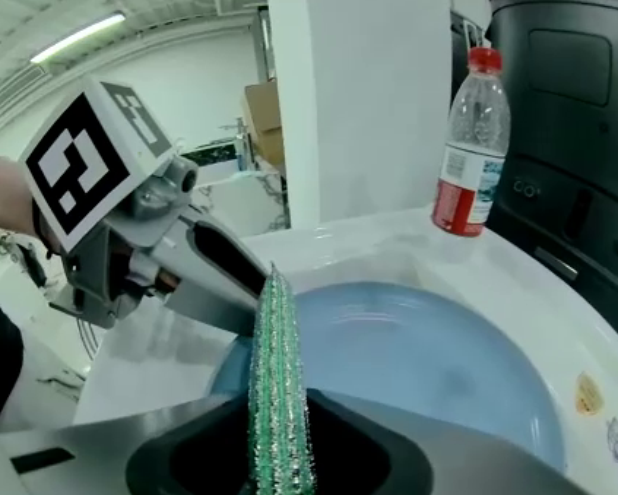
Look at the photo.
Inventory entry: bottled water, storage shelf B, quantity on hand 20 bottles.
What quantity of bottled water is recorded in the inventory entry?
The inventory entry records 20 bottles of water.

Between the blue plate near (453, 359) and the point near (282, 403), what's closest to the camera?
the point near (282, 403)

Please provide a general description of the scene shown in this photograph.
A gripper holds a sparkly green, ridged object above a round blue dish on a white surface. A bottle stands near the back of the surface beside a large black object, and a cube bearing black-and-white markers is attached to a mechanical device on the left. The background shows a bright indoor room with a cardboard box and a ceiling light.

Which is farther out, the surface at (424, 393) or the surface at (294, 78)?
the surface at (294, 78)

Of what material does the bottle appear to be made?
Clear plastic.

